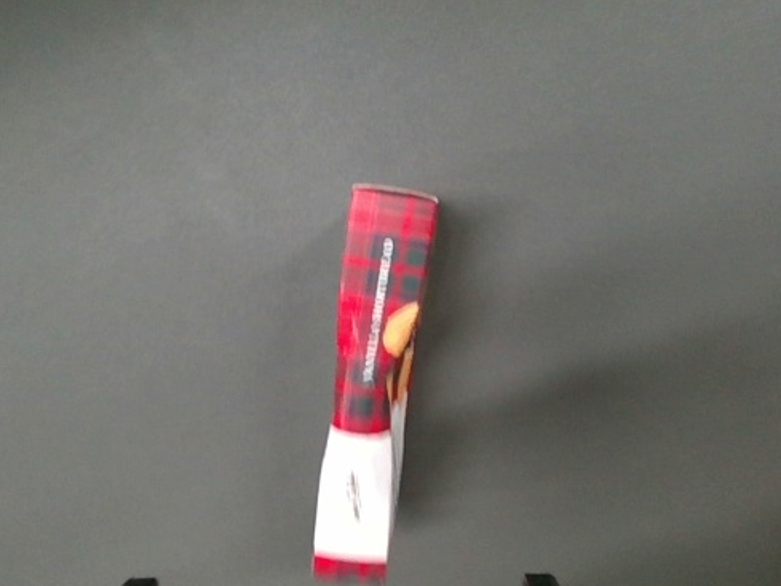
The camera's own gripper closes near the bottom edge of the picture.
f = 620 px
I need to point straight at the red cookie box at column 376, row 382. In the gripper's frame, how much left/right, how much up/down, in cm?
right: 1.0 cm, then up: 2.8 cm
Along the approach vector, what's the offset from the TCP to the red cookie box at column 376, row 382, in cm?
around 14.8 cm
